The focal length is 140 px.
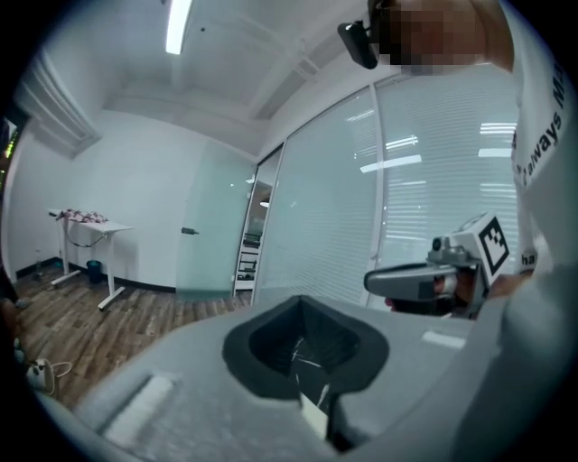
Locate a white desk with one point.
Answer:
(110, 227)

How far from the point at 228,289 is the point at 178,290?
72.9 cm

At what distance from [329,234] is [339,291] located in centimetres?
30.7

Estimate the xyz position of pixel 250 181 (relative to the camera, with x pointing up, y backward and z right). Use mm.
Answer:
(768, -2063, -693)

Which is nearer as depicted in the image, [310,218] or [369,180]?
[369,180]

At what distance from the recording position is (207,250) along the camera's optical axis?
1.686m

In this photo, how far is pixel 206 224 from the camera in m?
1.665

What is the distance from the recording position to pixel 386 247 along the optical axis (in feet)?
1.631

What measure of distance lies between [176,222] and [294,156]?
1.714 metres

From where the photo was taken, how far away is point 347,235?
0.647m

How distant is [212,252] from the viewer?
1737 millimetres

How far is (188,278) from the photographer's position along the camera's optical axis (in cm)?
151.2

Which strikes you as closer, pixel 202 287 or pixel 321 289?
pixel 321 289

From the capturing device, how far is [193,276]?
1.562m

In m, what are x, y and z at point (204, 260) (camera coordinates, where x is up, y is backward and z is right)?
(-0.426, -1.662, -1.232)

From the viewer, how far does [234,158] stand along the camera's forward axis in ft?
6.087

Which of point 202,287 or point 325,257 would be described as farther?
point 202,287

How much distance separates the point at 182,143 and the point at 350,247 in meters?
2.427
